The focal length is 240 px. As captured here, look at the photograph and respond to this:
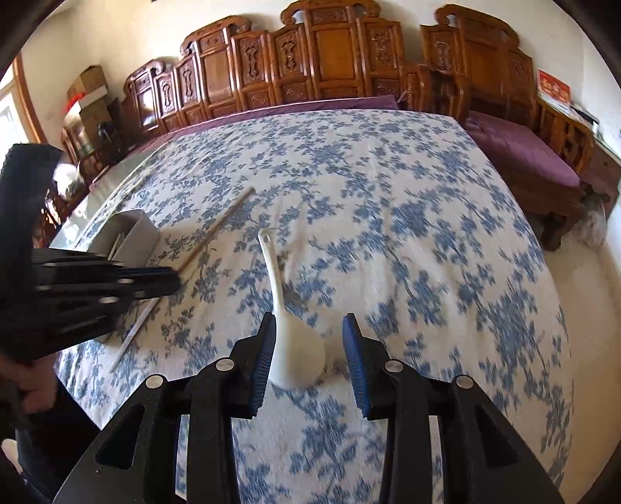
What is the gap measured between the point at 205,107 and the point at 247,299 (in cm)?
151.9

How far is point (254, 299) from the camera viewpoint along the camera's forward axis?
0.767ft

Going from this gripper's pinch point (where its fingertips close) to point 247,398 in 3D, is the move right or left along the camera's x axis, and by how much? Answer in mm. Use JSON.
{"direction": "left", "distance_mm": 20}

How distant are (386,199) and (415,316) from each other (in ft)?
0.538

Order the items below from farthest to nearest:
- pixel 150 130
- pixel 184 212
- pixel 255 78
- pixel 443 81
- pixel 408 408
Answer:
pixel 150 130 > pixel 255 78 > pixel 443 81 > pixel 184 212 > pixel 408 408

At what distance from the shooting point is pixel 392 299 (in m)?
0.209

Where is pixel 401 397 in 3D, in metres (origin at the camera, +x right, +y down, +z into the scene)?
(0.029, 0.043, 0.062)

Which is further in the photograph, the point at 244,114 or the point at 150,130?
the point at 150,130

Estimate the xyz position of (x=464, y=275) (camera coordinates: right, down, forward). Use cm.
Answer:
(16.0, 1.4, 20.8)

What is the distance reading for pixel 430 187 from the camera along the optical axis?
0.302 metres

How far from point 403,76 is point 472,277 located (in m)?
1.155

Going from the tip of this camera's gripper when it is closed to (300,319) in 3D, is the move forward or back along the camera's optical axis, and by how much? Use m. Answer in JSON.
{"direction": "forward", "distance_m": 0.084}

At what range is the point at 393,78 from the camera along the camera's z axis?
881 mm

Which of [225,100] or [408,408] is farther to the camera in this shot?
[225,100]

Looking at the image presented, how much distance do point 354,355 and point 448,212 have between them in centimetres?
25.7

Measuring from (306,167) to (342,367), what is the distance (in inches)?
12.15

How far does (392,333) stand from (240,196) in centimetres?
29.0

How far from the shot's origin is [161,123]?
129.5 cm

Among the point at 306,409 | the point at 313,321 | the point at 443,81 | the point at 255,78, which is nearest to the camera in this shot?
the point at 306,409

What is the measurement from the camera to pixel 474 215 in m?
0.257

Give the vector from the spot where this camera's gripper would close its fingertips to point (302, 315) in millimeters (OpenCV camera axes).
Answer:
(-7, 12, 86)

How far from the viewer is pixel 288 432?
0.151 m

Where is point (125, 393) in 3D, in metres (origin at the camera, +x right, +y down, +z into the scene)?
(-0.206, 0.147, 0.177)

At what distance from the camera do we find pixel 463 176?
1.015 feet

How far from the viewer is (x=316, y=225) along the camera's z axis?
285 mm

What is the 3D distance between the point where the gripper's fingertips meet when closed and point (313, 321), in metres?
0.082

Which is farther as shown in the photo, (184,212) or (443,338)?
(184,212)
